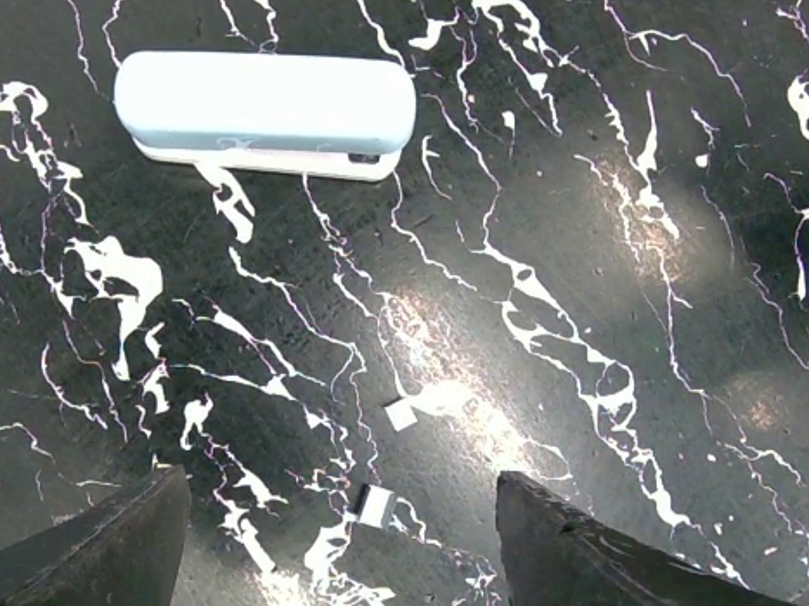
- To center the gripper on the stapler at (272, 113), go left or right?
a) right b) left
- b)
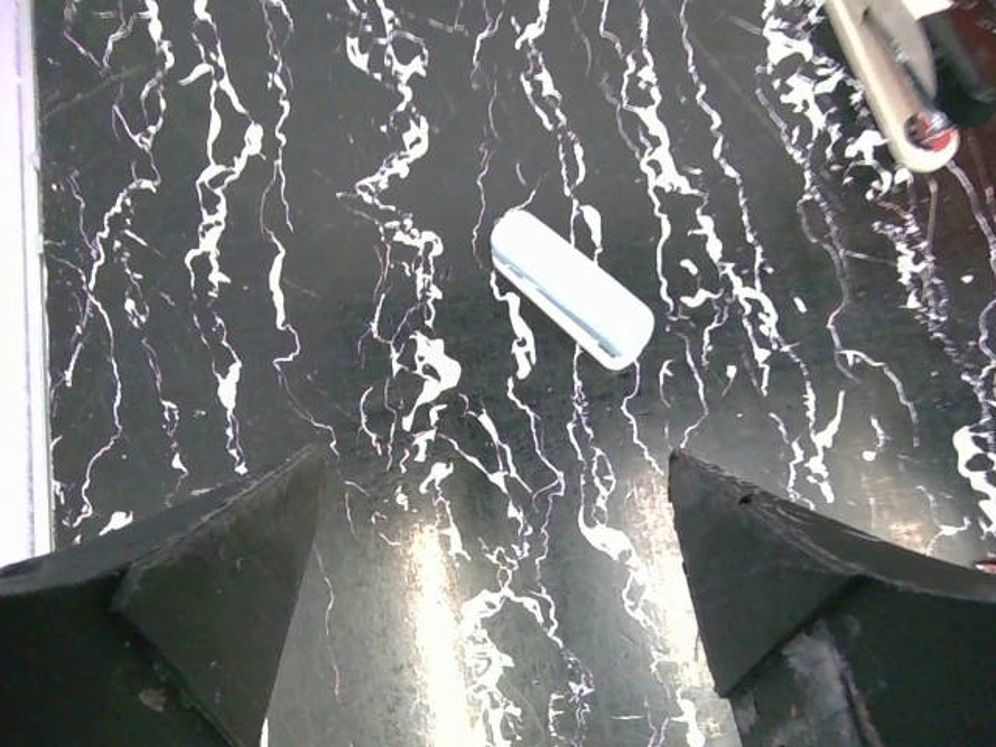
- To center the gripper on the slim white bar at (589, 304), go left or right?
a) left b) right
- b)
